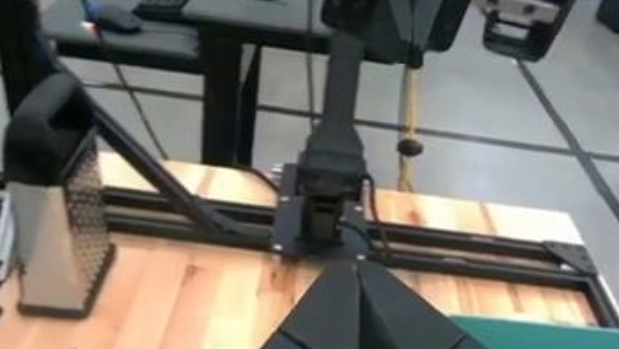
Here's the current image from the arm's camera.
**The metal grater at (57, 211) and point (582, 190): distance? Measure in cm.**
264.8 cm

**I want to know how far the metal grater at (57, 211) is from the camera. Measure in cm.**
55.4 cm

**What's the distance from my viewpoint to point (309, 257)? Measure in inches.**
29.1 in

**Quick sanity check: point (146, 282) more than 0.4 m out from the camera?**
yes

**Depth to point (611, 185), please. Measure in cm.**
278.8 cm

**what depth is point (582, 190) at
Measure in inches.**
106.7 in

